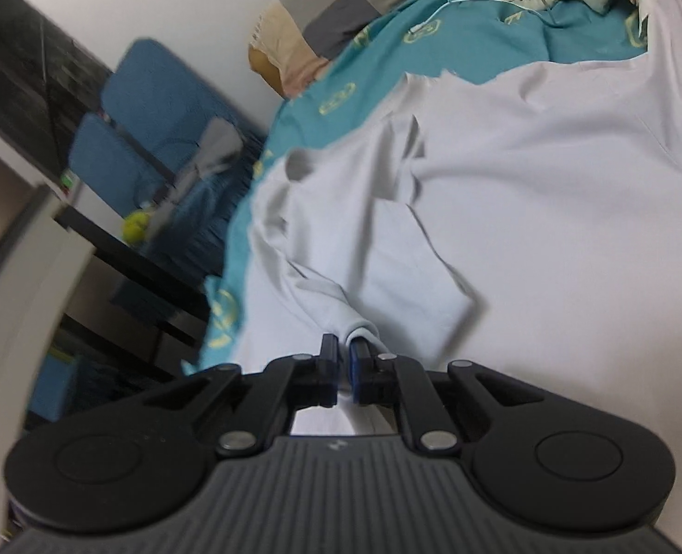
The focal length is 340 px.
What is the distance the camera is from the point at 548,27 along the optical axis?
0.840ft

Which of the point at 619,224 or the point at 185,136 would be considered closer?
the point at 619,224

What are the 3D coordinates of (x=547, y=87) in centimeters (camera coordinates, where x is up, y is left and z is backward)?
(12.1, -13.4, -16.8)

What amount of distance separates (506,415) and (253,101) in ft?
3.98

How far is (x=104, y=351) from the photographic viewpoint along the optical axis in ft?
3.75

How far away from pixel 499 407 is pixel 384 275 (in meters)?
0.13

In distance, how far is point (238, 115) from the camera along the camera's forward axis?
1.07 meters

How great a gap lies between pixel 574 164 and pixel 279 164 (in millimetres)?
317

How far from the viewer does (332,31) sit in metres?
0.60

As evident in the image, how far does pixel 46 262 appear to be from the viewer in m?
0.49

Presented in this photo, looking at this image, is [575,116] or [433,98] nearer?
[575,116]

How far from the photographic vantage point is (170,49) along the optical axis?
2.875 feet

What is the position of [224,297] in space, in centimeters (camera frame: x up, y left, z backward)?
(-2.2, 12.1, -34.5)

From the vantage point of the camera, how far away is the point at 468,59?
0.988 feet

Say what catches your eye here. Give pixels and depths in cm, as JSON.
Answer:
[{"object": "pillow", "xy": [325, 19], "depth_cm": 60.3}, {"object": "dark table", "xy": [139, 269], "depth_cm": 68.7}, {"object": "white T-shirt", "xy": [542, 181], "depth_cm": 15.3}, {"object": "sleeve", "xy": [422, 269], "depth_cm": 18.3}]

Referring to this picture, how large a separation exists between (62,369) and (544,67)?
2.02 m

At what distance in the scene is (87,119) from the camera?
96.0 cm

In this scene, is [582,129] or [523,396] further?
[582,129]
